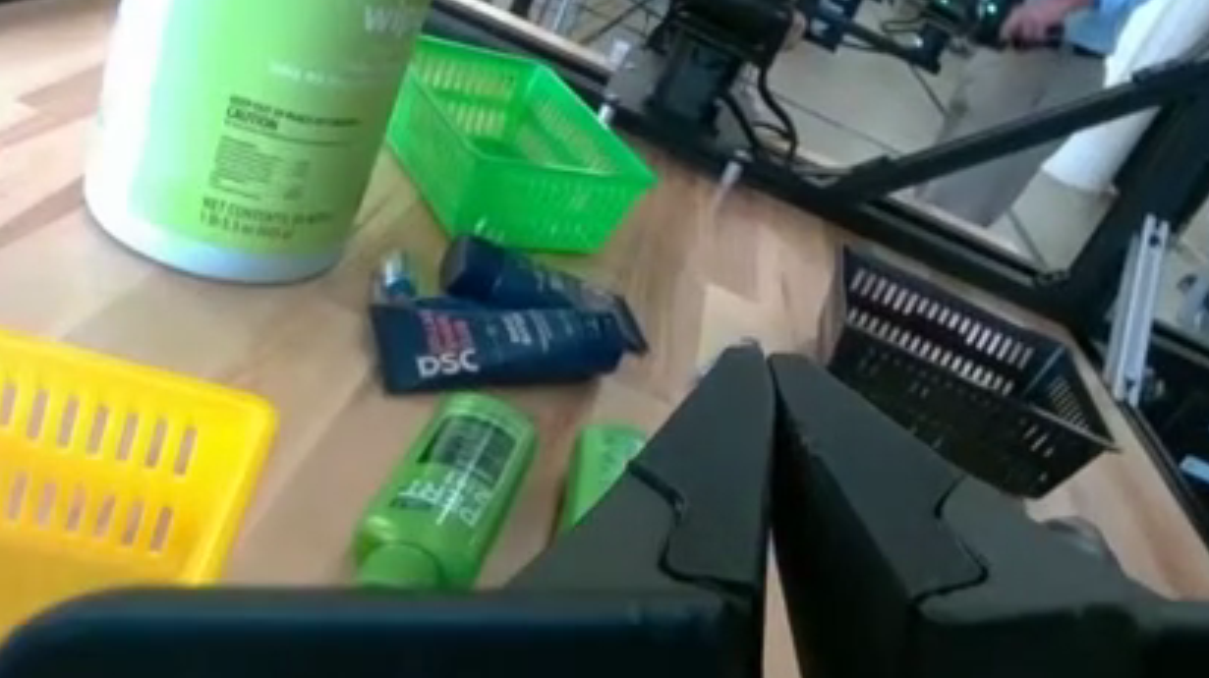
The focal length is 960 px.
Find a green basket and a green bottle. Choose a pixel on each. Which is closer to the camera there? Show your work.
Green basket: at (529, 175), depth ≈ 48.5 cm
Green bottle: at (443, 502), depth ≈ 29.6 cm
Comparison: 29.6 < 48.5
Closer to the camera: green bottle
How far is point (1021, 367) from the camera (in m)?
0.599
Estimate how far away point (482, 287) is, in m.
0.436
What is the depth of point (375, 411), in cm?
35.8
